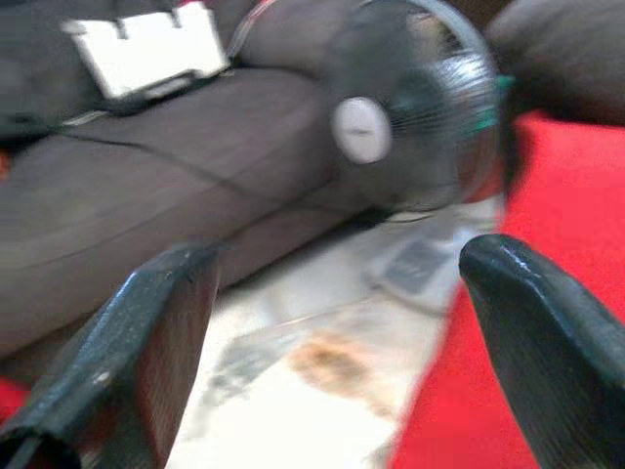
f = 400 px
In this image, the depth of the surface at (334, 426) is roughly 658 mm.
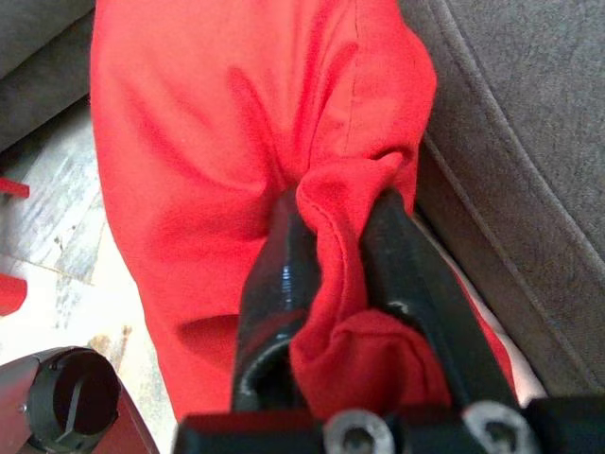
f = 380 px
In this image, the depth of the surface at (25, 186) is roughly 1018 mm.
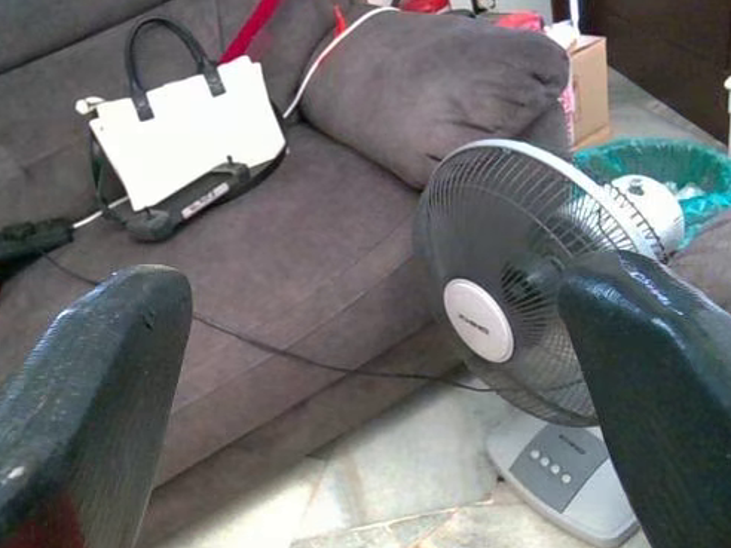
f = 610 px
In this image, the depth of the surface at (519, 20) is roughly 1090 mm.
